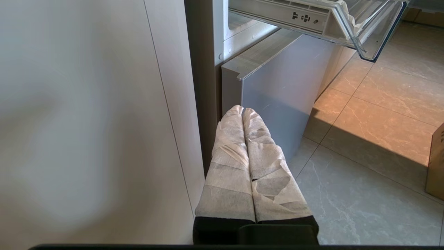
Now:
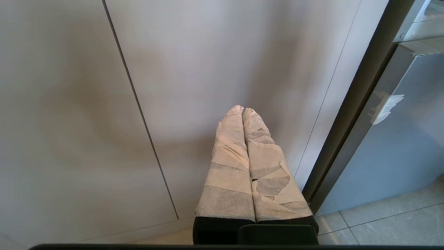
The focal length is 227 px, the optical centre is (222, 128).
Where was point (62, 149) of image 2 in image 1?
out of view
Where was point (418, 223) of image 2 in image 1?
[358, 198]
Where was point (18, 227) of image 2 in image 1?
out of view
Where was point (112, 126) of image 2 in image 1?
out of view
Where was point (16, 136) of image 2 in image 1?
out of view
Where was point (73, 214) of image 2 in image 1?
out of view
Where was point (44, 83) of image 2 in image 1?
out of view
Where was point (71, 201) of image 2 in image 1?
out of view
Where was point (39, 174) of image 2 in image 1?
out of view
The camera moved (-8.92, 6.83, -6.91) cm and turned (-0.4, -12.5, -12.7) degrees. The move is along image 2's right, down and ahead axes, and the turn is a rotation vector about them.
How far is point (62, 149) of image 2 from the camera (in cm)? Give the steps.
Match in image 1: out of view, so can't triangulate
Depth by eye ≈ 49.2 cm
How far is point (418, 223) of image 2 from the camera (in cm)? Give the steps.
Match in image 1: (358, 198)
Lens distortion: small
Without the rotation = (358, 198) rotated by (0.4, 12.5, 12.7) degrees = (412, 247)
Parallax in y = 247 − 223 = 24 px
Pixels from centre = 247 − 128 = 119 px
Depth = (focal length × move down − pixels from centre × move ahead) ÷ parallax = (227 × 6.83 − 119 × (-6.91)) ÷ 24 = (1550.41 − (-822.29)) ÷ 24 = 2372.7 ÷ 24 = 98.9 cm
